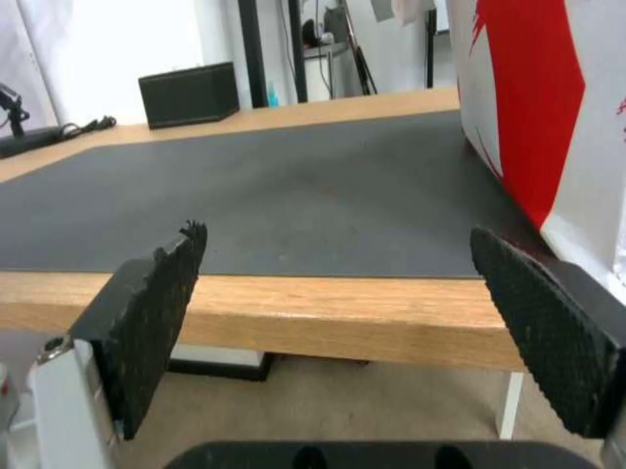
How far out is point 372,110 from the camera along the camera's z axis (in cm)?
64.7

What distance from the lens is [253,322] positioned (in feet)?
0.740

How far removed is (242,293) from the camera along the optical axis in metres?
0.238

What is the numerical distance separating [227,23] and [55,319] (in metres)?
0.924

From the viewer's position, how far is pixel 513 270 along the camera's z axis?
103mm

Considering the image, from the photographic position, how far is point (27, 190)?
1.668ft

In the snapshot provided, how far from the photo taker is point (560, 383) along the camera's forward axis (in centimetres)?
8.3

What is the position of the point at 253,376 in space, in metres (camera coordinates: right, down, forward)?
(-0.234, 0.409, 1.211)

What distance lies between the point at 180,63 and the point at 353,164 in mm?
705

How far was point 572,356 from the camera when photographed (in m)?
0.078

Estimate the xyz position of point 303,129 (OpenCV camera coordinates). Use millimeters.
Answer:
(-22, -142, 582)

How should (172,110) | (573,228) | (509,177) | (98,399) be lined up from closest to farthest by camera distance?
(98,399)
(573,228)
(509,177)
(172,110)

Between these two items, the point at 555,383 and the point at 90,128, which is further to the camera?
the point at 90,128

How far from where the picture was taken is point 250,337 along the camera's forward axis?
0.765ft

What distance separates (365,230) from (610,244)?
15.6 cm

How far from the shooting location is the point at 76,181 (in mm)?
512

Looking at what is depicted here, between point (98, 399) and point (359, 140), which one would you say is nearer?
point (98, 399)

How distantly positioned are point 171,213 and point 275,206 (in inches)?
4.75

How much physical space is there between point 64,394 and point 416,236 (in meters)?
0.237

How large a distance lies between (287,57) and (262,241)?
56.00 inches

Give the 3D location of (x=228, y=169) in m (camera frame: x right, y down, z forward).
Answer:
(-0.124, -0.069, 0.455)

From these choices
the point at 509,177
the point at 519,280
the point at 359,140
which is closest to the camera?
the point at 519,280

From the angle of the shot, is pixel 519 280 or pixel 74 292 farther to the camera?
pixel 74 292
